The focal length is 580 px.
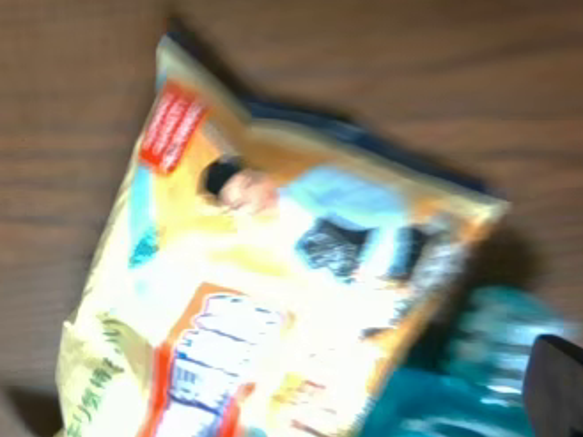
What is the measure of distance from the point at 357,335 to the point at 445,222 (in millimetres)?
50

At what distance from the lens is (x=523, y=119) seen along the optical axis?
0.223 metres

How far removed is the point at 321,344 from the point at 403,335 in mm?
32

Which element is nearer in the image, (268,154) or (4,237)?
(268,154)

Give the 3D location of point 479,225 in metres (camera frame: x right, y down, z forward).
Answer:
(0.066, 0.002, 0.214)

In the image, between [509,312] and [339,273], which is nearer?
[339,273]

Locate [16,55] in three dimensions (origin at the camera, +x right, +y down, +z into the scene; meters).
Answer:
(-0.105, -0.062, 0.205)

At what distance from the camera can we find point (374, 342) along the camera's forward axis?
202mm

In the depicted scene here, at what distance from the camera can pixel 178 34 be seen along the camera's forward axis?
0.683 ft

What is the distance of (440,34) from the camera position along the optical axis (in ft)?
0.705

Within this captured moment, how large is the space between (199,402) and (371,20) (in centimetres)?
14.7

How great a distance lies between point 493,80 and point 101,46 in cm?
14.6

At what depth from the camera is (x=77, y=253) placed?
0.221 m

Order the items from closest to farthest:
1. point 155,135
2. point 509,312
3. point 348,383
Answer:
point 155,135 → point 348,383 → point 509,312

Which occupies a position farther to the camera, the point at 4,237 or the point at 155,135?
the point at 4,237

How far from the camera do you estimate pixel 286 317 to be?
7.39 inches

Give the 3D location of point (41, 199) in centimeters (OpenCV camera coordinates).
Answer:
(-9.9, -0.8, 21.6)

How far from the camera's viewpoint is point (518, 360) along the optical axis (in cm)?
21.5

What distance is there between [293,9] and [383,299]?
10.9 cm

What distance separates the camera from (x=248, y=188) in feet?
0.605

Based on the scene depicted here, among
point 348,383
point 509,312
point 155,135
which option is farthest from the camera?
point 509,312

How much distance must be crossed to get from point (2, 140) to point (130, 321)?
9.5 centimetres

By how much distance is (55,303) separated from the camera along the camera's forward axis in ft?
0.737
